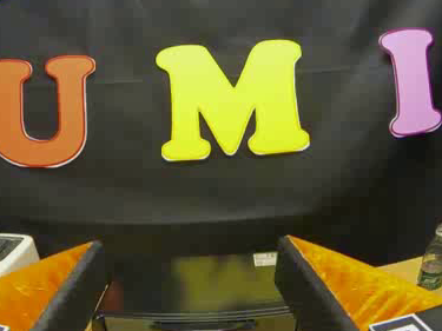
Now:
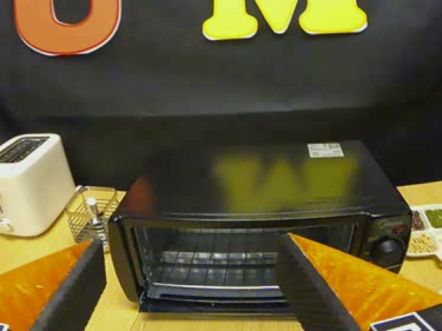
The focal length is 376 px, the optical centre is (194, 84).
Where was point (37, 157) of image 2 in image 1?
[14, 257]
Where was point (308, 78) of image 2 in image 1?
[256, 191]
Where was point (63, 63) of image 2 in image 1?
[32, 173]
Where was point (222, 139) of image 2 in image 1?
[177, 251]
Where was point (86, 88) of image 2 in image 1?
[55, 197]
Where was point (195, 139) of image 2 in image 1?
[152, 257]
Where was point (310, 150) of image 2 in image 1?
[255, 259]
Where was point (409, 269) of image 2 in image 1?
out of view
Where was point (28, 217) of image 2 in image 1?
hidden
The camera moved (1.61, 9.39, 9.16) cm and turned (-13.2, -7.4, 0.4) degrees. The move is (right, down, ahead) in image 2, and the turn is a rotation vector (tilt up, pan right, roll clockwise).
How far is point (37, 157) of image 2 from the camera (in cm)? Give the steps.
Match in image 1: (14, 257)
Lens distortion: too large to triangulate
Depth ≈ 60.1 cm
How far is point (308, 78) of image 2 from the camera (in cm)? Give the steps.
Match in image 1: (256, 191)
Lens distortion: too large to triangulate
Depth ≈ 69.6 cm
